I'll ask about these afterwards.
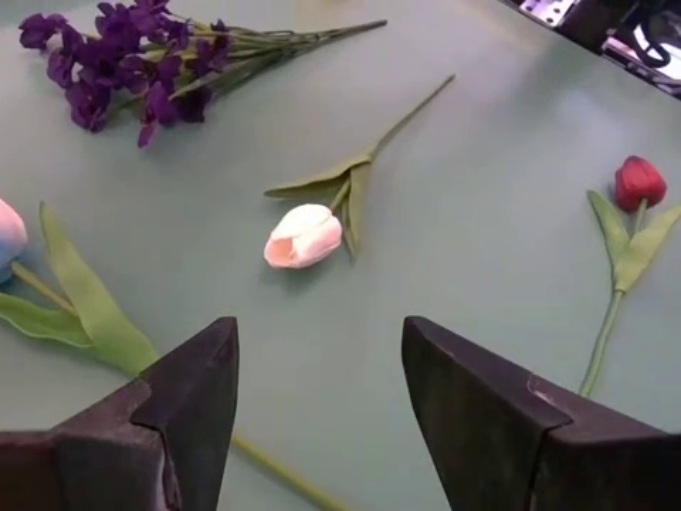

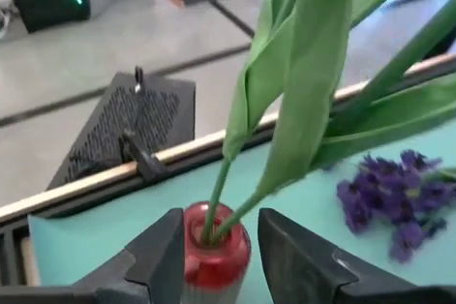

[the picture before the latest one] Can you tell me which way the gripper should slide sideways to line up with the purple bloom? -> left
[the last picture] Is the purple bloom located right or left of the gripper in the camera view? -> right
